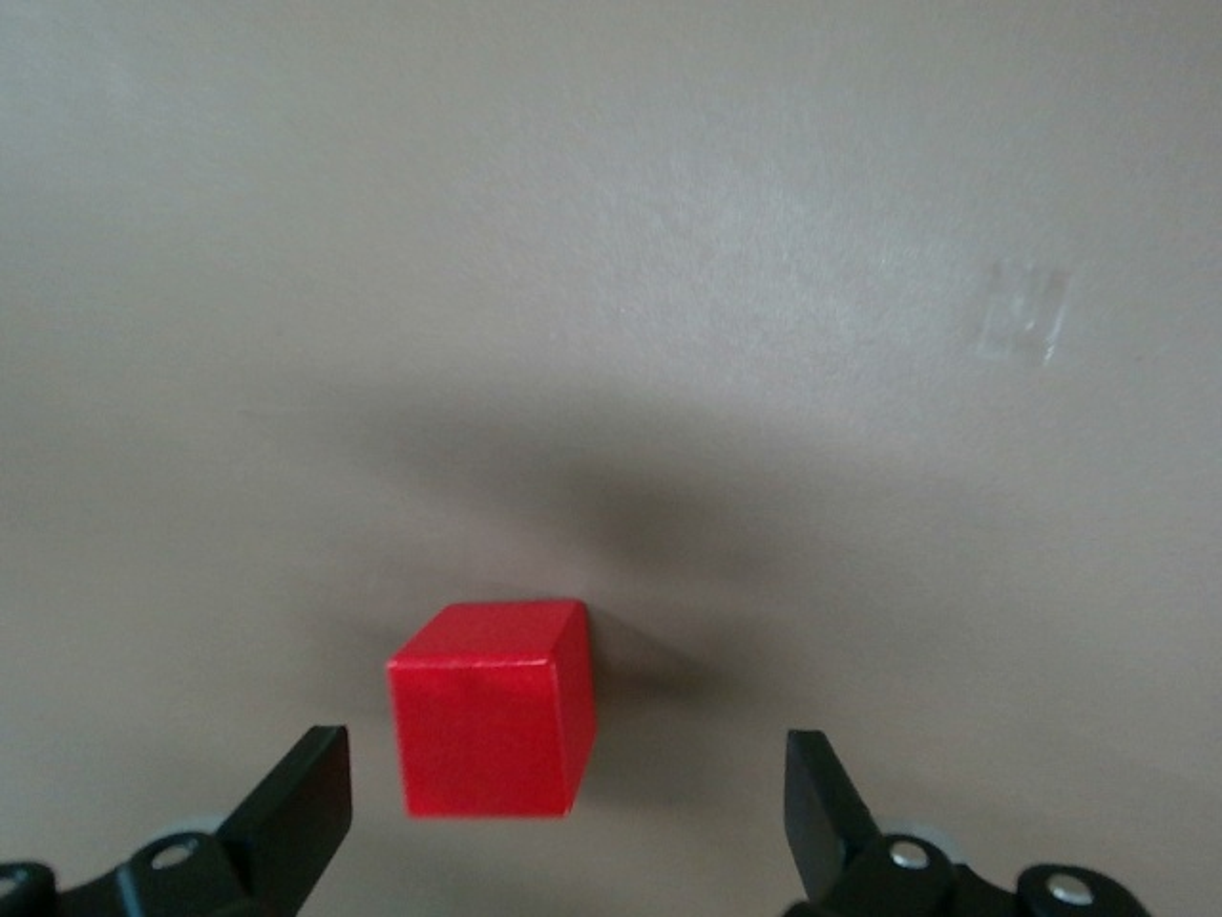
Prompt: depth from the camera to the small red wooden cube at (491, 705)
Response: Roughly 0.206m from the viewpoint.

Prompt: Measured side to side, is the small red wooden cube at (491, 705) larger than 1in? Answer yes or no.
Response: Yes.

